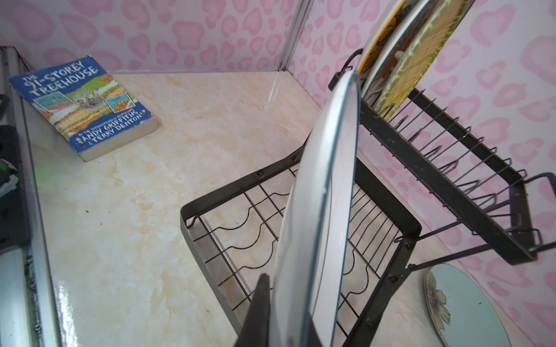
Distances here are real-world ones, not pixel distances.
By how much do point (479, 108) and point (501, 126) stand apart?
0.180 feet

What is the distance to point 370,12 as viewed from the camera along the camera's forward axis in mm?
547

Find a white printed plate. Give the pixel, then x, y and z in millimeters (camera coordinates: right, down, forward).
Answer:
(318, 195), at (14, 7, 65)

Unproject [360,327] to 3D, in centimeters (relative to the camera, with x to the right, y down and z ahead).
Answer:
(12.7, 21.8, 29.5)

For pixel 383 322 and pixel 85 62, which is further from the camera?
pixel 85 62

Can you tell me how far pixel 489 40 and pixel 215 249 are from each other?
2.188ft

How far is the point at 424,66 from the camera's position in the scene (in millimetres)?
310

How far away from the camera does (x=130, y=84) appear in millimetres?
452

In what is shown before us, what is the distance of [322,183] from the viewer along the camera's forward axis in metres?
0.066

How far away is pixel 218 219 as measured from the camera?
350mm

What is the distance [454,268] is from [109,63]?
3.202 feet

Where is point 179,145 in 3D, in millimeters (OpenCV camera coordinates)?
(-203, -56, 408)

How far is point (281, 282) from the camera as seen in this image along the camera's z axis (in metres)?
0.064

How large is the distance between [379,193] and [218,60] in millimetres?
635

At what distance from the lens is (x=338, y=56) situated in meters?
0.648

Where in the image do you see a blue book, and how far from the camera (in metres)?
(84, 102), 0.357 metres

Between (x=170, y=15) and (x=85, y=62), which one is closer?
(x=85, y=62)

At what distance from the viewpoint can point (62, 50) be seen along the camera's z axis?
0.441 meters

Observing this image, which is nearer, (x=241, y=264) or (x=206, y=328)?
(x=206, y=328)
